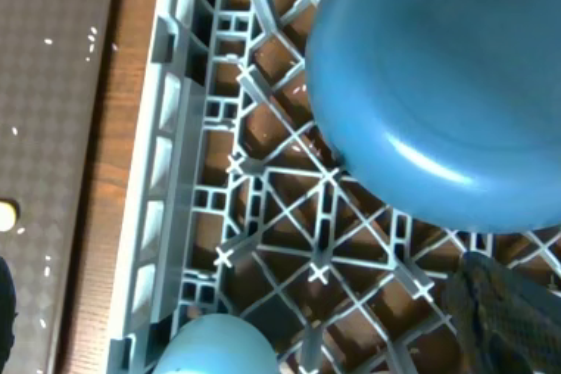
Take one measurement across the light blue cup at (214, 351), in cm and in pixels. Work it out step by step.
True span ~ 6.6 cm
Edges: (164, 351), (273, 351)
Apparent span = 273 - 164 = 109 px
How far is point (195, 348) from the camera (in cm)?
25.6
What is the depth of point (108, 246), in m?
0.38
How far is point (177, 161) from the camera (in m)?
0.32
